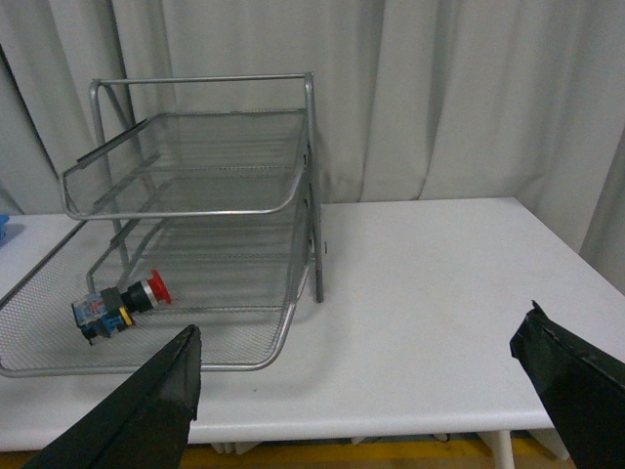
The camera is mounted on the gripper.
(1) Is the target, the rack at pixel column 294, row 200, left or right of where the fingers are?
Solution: Left
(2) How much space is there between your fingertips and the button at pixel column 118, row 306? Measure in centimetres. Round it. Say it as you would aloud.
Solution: Thirty centimetres
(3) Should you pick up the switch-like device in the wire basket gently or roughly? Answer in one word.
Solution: Gently
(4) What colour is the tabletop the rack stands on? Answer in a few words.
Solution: Plain white
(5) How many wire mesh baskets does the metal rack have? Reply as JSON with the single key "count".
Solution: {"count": 2}
